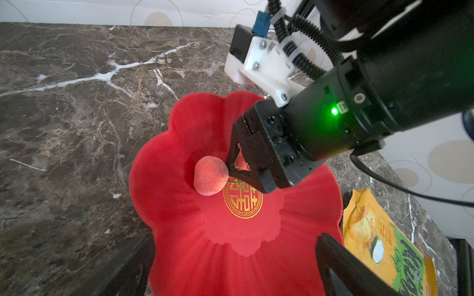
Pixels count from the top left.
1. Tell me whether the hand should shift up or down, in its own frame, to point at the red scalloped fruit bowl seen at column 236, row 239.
Down.
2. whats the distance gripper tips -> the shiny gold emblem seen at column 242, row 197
5.1 in.
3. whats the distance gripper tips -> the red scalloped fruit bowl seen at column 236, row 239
4.5 in.
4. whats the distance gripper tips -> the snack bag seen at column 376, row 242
11.4 in.
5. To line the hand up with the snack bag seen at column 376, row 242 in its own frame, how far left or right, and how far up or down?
8.7 in right and 6.0 in down.
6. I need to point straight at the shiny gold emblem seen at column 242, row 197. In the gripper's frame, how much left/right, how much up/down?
0.4 in right and 2.8 in down.
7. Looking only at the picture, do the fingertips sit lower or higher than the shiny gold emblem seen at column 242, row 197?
Lower.
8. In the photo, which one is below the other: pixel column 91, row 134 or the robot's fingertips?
The robot's fingertips.
